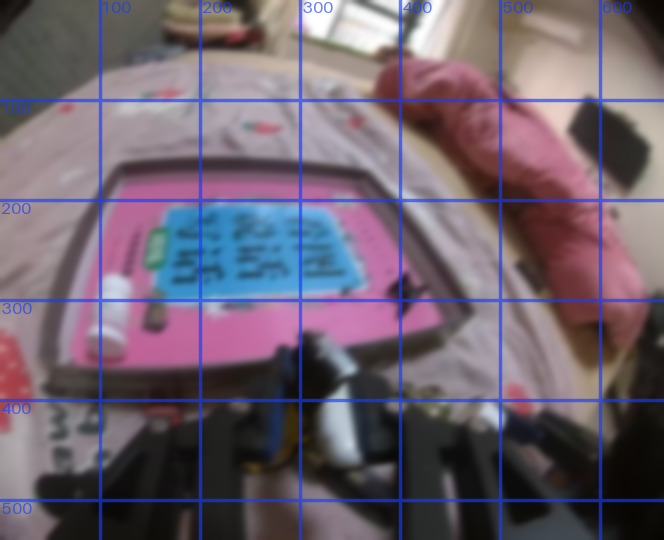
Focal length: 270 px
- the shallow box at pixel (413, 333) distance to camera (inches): 6.6
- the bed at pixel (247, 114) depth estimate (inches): 16.4
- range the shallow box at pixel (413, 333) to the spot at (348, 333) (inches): 1.8
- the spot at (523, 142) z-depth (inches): 18.3
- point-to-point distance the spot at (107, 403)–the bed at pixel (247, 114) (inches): 18.8
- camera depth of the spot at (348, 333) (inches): 7.4
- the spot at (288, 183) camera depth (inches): 12.0
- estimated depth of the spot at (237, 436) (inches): 2.5
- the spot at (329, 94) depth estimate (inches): 26.1
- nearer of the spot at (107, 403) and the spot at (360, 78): spot at (107, 403)
